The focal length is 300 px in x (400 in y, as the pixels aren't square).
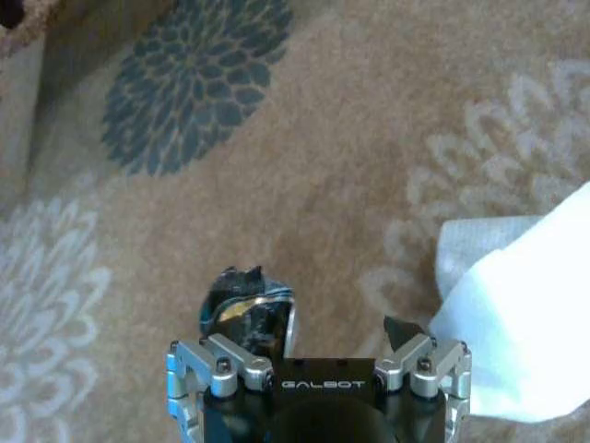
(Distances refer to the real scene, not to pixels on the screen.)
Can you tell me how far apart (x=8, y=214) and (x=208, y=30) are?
1.416 feet

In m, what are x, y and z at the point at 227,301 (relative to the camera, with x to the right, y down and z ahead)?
(-0.064, 0.051, 0.267)

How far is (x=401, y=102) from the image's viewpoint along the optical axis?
13.37 inches

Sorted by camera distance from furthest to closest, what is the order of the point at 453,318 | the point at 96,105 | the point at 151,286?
the point at 96,105 → the point at 151,286 → the point at 453,318

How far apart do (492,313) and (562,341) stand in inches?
1.49

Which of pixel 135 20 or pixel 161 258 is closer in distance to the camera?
pixel 161 258

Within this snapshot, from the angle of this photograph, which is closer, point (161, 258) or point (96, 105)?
point (161, 258)

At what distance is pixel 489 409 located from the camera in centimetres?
18.6

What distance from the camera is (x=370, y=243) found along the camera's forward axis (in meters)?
0.293

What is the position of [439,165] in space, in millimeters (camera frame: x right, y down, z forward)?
(142, -45, 298)

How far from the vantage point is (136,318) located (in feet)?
1.162

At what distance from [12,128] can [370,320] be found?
812mm

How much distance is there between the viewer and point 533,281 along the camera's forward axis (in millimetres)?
196

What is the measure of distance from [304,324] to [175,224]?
20.9 cm

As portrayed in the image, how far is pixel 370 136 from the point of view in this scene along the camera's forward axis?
0.338 metres

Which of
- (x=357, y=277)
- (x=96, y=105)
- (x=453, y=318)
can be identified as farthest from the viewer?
(x=96, y=105)

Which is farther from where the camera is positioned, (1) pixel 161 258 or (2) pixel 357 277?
(1) pixel 161 258

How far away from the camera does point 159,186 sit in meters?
0.427

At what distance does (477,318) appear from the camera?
204mm

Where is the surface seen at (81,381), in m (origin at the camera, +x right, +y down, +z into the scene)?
(-0.255, 0.138, 0.348)

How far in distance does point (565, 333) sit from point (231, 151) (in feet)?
1.176

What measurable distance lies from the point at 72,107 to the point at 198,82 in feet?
1.016

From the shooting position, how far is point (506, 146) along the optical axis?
28.3 centimetres
